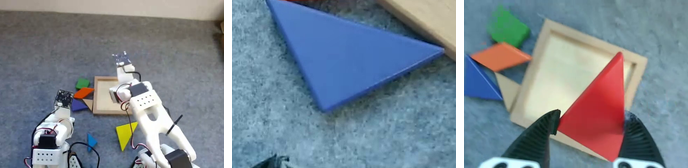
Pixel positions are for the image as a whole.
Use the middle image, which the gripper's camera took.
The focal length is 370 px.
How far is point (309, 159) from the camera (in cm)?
13.4
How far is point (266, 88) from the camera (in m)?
0.138
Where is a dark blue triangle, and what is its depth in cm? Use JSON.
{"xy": [353, 51], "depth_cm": 12.6}
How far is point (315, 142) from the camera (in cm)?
13.4
